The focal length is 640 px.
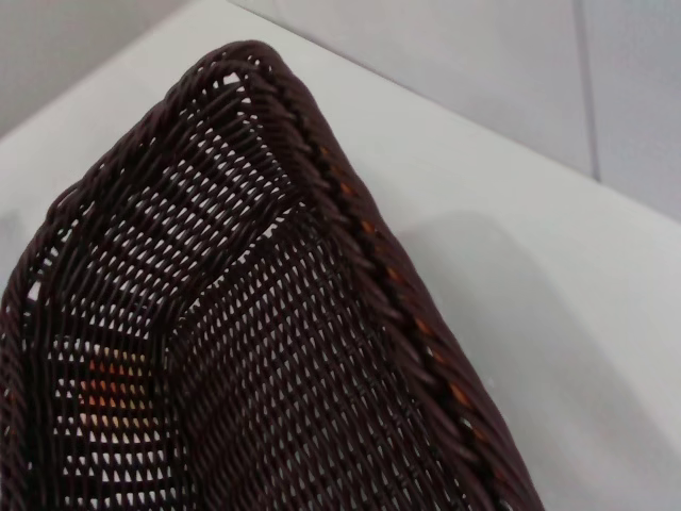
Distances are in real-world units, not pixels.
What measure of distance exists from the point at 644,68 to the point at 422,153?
0.712 feet

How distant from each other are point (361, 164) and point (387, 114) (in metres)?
0.062

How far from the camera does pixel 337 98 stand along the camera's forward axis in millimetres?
631

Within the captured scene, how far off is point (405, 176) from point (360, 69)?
6.68 inches

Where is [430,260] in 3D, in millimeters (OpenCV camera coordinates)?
(60, 2, 466)

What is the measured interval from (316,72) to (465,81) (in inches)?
8.63

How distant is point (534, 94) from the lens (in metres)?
0.438

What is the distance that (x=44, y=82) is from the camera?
0.835 meters

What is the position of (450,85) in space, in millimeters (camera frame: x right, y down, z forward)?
(83, -138, 522)

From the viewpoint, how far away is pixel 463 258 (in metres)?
0.457

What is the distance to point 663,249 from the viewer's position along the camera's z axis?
0.406 meters

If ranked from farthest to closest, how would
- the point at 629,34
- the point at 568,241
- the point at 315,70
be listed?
the point at 315,70
the point at 568,241
the point at 629,34

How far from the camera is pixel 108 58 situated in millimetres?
861

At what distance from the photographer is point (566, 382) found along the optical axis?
1.234 feet

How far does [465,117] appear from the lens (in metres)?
0.539

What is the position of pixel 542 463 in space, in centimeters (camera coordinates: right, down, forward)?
(10.6, 11.3, 35.5)

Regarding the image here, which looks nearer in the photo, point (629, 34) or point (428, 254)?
point (629, 34)

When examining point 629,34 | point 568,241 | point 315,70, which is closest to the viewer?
point 629,34

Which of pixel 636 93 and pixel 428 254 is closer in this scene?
pixel 636 93

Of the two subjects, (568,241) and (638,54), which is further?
(568,241)

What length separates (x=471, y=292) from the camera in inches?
17.19

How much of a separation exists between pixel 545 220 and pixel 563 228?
0.56 inches

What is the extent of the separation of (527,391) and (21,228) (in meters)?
0.555
